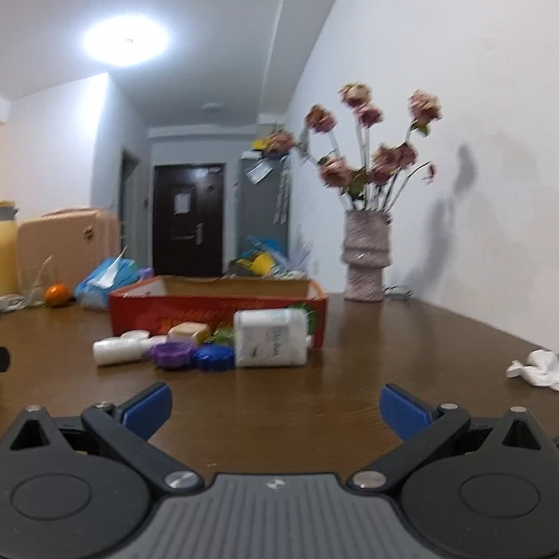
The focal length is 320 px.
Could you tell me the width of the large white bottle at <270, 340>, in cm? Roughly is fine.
9
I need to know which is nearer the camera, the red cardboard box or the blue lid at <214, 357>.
blue lid
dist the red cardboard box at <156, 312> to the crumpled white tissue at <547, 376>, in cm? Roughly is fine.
56
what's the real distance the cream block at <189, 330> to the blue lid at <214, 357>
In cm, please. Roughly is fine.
7
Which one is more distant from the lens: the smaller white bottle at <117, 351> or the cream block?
cream block
